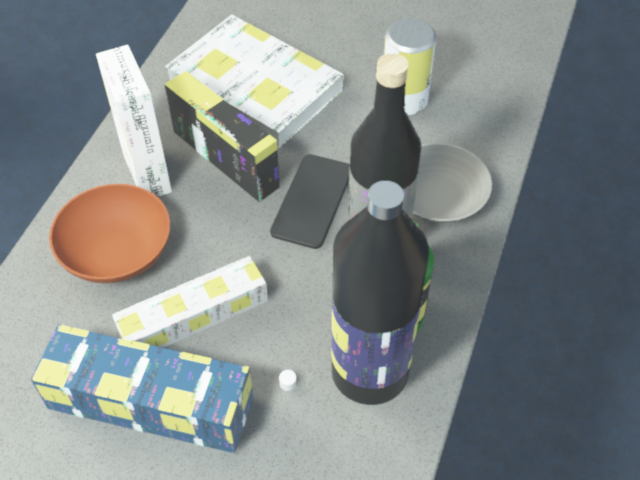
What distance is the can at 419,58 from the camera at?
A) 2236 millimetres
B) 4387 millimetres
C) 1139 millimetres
C)
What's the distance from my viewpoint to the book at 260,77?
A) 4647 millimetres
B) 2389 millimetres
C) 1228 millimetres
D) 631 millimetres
C)
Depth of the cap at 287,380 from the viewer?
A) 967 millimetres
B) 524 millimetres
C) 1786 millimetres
A)
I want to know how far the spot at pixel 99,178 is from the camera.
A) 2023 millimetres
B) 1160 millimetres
B)
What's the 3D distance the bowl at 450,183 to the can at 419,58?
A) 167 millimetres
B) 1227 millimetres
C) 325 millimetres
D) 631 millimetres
A)
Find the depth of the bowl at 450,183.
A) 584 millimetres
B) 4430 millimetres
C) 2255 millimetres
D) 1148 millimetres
D)
